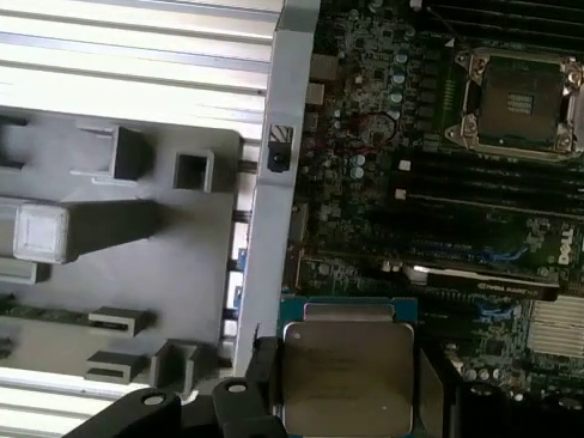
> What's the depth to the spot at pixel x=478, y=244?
0.348 metres
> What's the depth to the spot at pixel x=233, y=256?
0.380 metres
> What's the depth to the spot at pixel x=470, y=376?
0.352 metres
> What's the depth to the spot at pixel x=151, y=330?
0.381 metres
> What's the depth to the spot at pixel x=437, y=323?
0.352 metres
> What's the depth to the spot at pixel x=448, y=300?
0.351 metres
